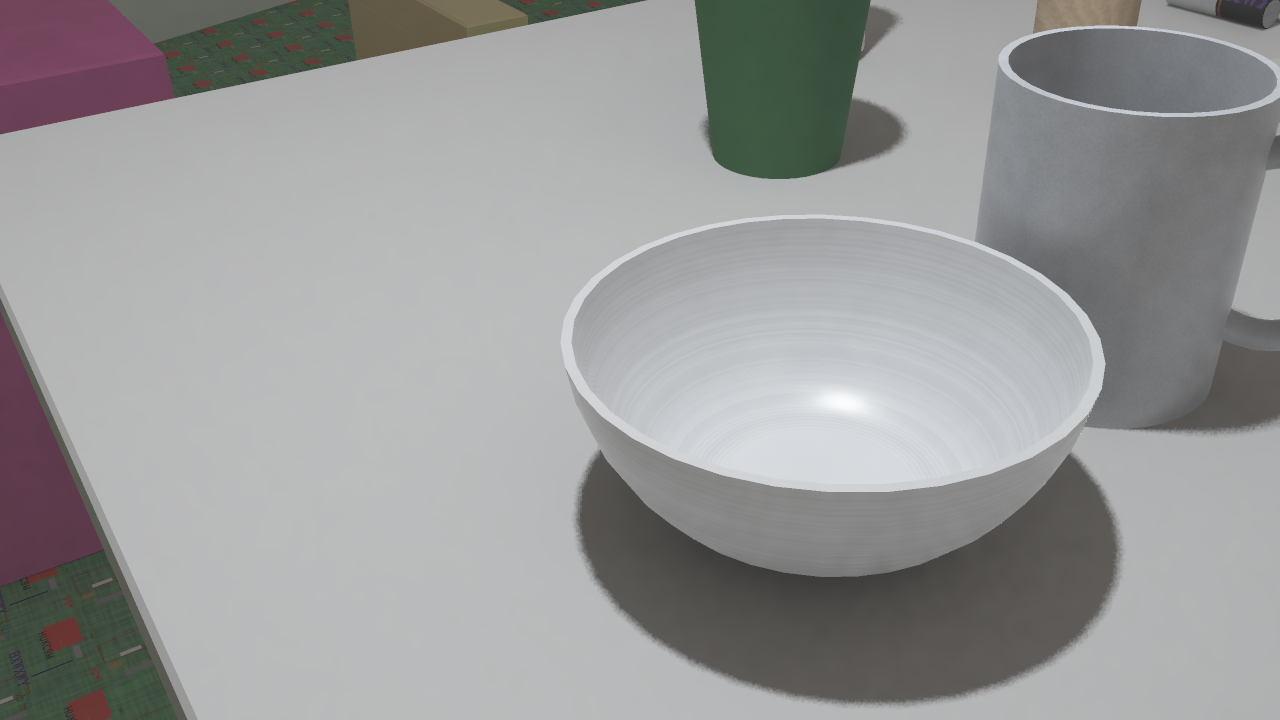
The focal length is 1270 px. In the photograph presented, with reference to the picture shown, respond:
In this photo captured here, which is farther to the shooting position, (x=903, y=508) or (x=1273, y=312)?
(x=1273, y=312)

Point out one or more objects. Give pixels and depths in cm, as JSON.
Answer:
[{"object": "bowl", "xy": [830, 387], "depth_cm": 41.1}]

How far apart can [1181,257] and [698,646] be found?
18.4 centimetres

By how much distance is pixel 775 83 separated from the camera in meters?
0.547

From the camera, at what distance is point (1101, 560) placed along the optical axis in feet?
1.155

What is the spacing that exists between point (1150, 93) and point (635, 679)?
0.264 meters

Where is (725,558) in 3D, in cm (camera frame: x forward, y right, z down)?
(35.6, 2.4, 5.6)

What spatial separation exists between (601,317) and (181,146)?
1.124 ft

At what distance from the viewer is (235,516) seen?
0.377 m

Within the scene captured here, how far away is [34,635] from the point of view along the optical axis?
5.543 ft

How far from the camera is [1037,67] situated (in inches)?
16.47

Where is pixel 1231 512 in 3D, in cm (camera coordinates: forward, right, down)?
(36.9, 17.2, 4.4)

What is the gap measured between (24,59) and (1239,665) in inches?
63.06

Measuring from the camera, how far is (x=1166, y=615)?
333mm

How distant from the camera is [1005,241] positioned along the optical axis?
0.398 m

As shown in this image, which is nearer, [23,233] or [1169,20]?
[23,233]

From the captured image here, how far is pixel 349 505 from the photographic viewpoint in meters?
0.381

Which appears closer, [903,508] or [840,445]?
[903,508]
